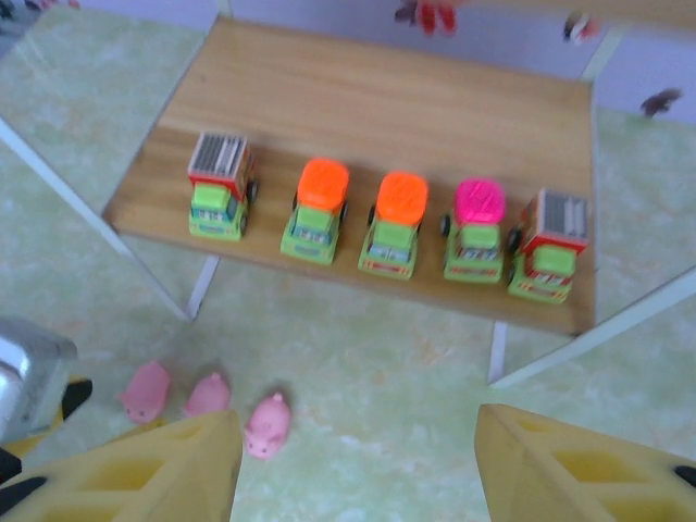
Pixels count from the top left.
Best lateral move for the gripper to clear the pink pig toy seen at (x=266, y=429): right.
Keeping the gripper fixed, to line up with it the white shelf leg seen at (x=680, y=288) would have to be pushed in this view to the left.
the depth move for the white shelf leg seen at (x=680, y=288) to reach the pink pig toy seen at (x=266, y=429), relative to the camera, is farther
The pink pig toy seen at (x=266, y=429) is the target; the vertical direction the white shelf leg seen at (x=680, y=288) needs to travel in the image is down.
